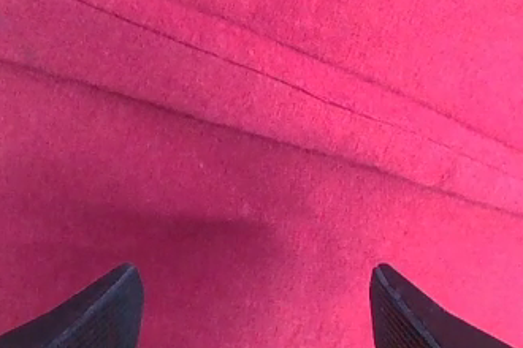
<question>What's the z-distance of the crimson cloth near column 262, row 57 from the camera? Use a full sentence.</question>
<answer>In this image, the depth of the crimson cloth near column 262, row 57 is roughly 157 mm.</answer>
